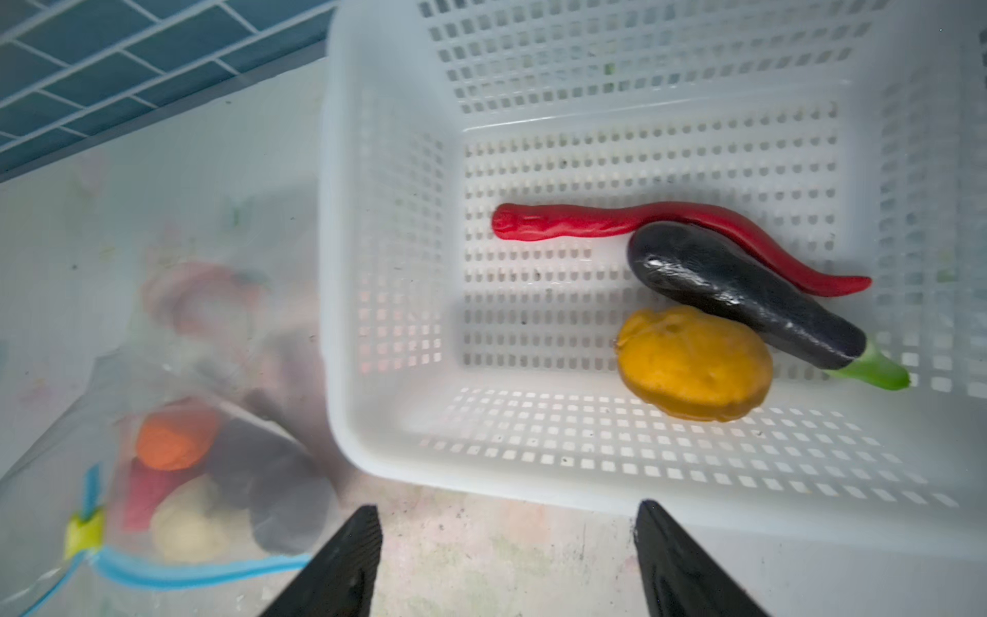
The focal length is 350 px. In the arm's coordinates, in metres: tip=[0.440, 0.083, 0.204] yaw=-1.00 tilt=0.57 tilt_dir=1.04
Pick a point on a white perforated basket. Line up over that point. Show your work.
White perforated basket: at (800, 112)
Spot straight below the gripper: (557, 409)
Gap right in the image ≈ 0.156 m
Gap up in the image ≈ 0.186 m
Image right, in the arm's axes = (cos(yaw), sin(yaw)) = (cos(-1.00), sin(-1.00)) = (0.540, -0.841)
Image up, in the arm's axes = (-sin(yaw), cos(yaw)) = (0.841, 0.540)
Move = gap right · image right + gap up · image up = 0.156 · (0.540, -0.841) + 0.186 · (0.841, 0.540) = (0.241, -0.031) m
Goal = tip + move = (0.440, 0.083) + (0.241, -0.031) = (0.681, 0.052) m
Length of the move = √(0.241² + (-0.031)²) = 0.243 m
Lined up to begin with (within 0.02 m)? 0.243 ≥ 0.02, so no
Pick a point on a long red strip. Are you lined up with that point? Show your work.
Long red strip: at (529, 223)
Spot straight below the gripper: (557, 409)
Gap right in the image ≈ -0.021 m
Gap up in the image ≈ 0.124 m
Image right, in the arm's axes = (cos(yaw), sin(yaw)) = (cos(-1.00), sin(-1.00)) = (0.540, -0.841)
Image up, in the arm's axes = (-sin(yaw), cos(yaw)) = (0.841, 0.540)
Move = gap right · image right + gap up · image up = -0.021 · (0.540, -0.841) + 0.124 · (0.841, 0.540) = (0.093, 0.085) m
Goal = tip + move = (0.440, 0.083) + (0.093, 0.085) = (0.533, 0.168) m
Length of the move = √(0.093² + 0.085²) = 0.126 m
Lined up (within 0.02 m)? 0.126 ≥ 0.02, so no
